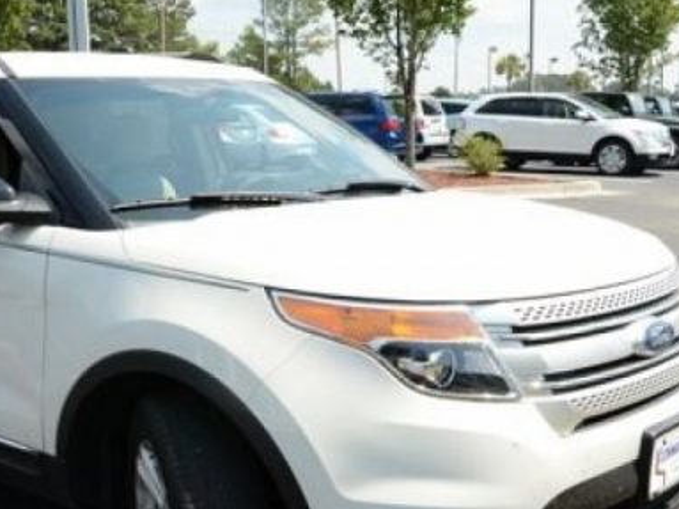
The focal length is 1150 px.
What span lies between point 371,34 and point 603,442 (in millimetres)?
20847

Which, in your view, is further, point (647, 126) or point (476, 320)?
point (647, 126)

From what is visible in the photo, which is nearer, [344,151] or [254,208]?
[254,208]

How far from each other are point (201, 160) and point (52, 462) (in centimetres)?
117

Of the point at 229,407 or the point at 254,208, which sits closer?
the point at 229,407

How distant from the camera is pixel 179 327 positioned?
316cm

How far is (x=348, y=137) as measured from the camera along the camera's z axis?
4.79m

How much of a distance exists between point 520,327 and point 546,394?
189 mm

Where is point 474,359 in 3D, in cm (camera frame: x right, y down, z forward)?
(34, 27, 293)

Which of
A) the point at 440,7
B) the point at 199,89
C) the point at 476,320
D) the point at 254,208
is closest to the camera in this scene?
the point at 476,320

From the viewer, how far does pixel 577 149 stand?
1009 inches

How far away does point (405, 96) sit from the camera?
2379 cm

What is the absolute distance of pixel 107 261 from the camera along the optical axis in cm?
342

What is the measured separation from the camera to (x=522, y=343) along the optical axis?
300 centimetres

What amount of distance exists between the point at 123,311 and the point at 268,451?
66 cm

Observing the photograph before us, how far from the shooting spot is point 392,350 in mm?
2923

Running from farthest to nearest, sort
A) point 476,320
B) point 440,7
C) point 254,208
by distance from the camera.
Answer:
point 440,7
point 254,208
point 476,320

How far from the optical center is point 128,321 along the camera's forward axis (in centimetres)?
329

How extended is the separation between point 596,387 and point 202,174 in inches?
61.5

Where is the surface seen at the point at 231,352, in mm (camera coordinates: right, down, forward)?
(-289, 261, 3051)

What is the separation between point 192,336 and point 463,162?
74.3 feet

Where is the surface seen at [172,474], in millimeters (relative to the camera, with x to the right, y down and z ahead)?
(-468, 618, 3176)

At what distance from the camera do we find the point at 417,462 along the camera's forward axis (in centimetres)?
286
